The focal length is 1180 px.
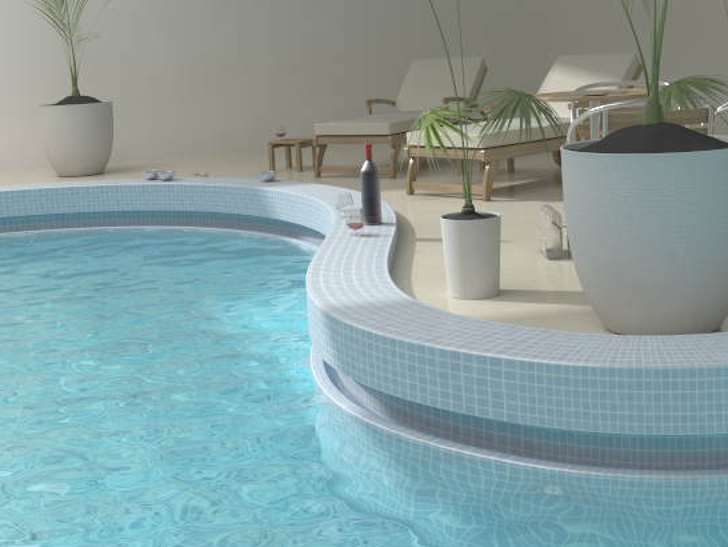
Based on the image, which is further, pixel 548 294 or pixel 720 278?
pixel 548 294

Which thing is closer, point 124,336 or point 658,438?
point 658,438

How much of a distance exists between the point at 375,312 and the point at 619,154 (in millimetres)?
1056

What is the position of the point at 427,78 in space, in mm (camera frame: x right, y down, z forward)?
(560, -1725, 10350)

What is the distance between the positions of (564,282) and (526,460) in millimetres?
1474

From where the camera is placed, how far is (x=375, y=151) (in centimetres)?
1131

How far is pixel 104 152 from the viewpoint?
412 inches

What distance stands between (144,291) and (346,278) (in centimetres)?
201

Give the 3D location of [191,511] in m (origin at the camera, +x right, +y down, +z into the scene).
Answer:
(-0.50, 0.68, 3.45)

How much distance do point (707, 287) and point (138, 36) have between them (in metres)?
8.64

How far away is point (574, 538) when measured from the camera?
3.14 metres

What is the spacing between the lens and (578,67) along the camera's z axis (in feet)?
28.6

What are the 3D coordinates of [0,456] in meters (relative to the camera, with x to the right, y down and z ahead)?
(-1.21, 0.61, 4.00)

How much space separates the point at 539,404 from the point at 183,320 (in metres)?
2.65

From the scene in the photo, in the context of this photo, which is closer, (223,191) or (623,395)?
(623,395)

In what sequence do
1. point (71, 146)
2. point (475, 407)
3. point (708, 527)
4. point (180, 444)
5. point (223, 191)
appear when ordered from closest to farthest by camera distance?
point (708, 527) → point (475, 407) → point (180, 444) → point (223, 191) → point (71, 146)

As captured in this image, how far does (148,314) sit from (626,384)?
3153mm

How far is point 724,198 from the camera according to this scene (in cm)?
382

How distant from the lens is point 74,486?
370cm

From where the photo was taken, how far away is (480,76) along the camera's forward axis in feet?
33.5

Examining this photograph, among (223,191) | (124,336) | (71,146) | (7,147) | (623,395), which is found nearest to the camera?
(623,395)

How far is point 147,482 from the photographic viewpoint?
370 cm

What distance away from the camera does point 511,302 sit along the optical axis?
4.70 metres
